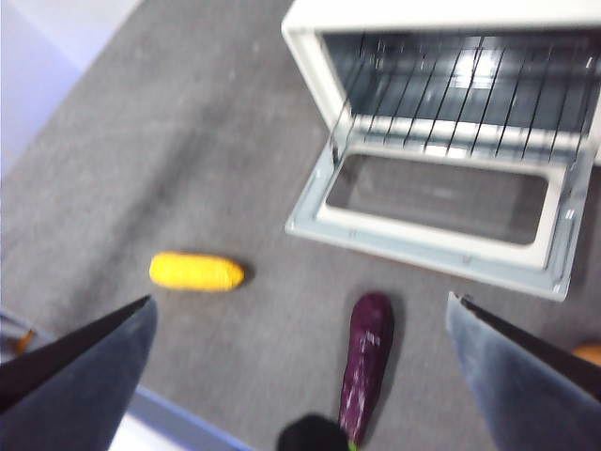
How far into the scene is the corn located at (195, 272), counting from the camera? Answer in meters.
0.508 meters

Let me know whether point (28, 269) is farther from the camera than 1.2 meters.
Nope

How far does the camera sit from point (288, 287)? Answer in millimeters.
503 millimeters

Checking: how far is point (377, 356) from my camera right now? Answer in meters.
0.401 meters

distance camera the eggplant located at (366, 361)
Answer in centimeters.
39.7 centimeters

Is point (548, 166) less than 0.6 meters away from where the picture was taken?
Yep

